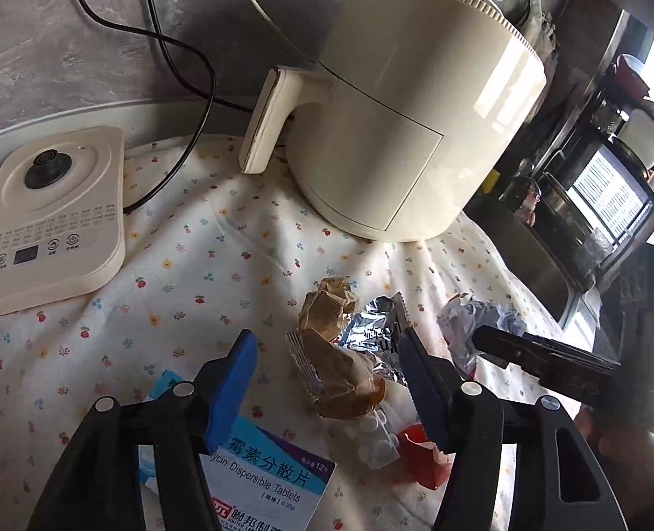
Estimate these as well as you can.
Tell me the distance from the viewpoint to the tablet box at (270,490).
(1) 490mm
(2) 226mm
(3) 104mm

(3) 104mm

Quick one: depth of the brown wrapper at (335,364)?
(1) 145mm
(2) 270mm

(1) 145mm

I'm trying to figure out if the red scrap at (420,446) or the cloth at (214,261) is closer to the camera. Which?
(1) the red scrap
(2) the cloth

(1) the red scrap

